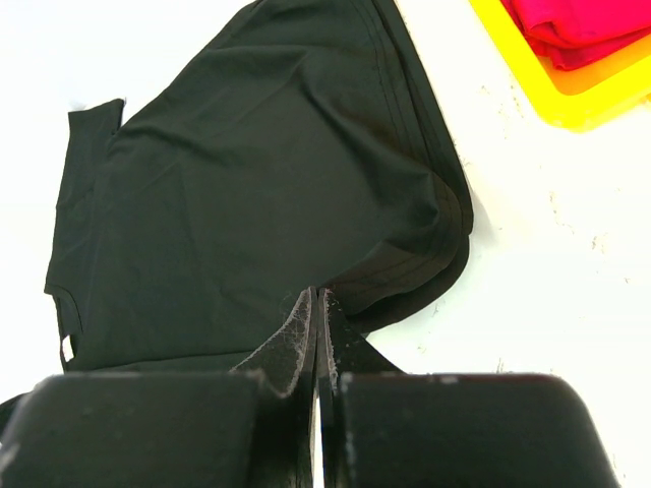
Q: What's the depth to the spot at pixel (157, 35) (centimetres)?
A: Roughly 51.2 centimetres.
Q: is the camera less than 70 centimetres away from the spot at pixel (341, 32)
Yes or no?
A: Yes.
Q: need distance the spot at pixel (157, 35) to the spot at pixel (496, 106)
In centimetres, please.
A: 45.5 centimetres
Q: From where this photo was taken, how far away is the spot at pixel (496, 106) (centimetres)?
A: About 25.7 centimetres from the camera.
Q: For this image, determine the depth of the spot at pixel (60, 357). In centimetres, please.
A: 53.1 centimetres or so.
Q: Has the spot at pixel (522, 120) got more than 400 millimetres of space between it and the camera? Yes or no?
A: No.
